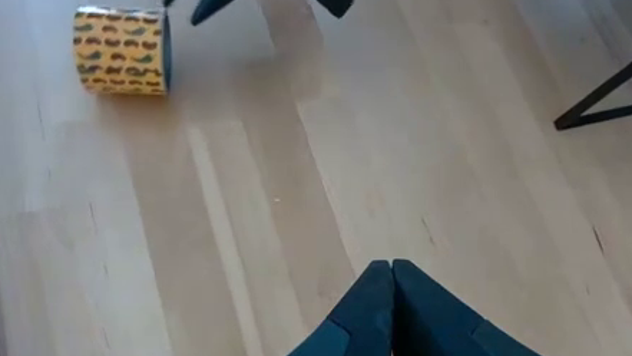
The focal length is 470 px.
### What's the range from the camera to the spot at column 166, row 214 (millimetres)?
Roughly 355 millimetres.

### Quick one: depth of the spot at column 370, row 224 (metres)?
0.382 metres from the camera.

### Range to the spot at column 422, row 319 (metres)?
The spot at column 422, row 319 sits about 0.074 metres away.

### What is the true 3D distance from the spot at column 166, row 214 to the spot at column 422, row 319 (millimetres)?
roughly 309 millimetres

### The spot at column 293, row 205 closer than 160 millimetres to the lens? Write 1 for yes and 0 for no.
0

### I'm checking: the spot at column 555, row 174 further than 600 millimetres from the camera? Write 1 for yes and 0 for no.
0

